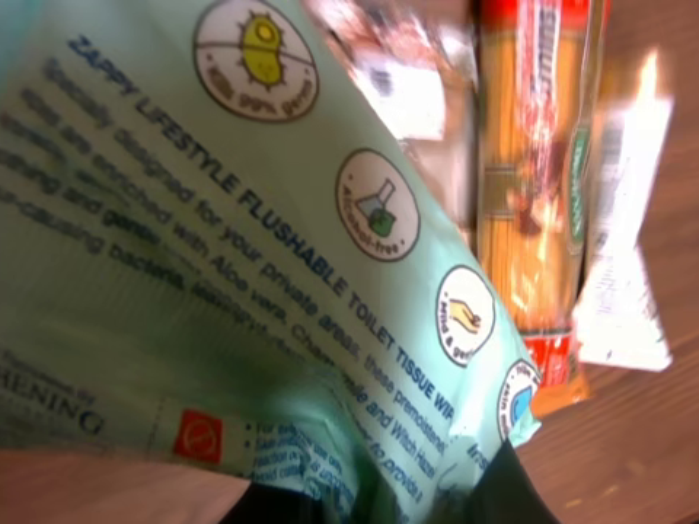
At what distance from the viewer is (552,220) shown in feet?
0.901

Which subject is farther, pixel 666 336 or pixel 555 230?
pixel 666 336

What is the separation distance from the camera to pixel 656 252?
355 millimetres

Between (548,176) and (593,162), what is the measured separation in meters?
0.043

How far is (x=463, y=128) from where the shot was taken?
0.906 feet

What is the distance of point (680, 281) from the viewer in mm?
366

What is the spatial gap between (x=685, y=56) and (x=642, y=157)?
9.9 centimetres

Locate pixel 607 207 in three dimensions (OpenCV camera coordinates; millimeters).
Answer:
(168, -35, 295)

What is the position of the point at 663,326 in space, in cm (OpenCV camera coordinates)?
(26.0, 5.4, 37.2)

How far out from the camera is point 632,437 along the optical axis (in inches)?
15.42

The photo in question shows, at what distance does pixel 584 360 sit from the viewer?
1.116 feet

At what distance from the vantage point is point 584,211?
0.934 ft

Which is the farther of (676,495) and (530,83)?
(676,495)

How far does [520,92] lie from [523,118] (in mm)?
15

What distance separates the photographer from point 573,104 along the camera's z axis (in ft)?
0.869

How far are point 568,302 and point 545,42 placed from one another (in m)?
0.159

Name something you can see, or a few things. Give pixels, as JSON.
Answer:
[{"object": "pack", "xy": [206, 249]}]

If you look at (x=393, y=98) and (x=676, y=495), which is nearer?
(x=393, y=98)
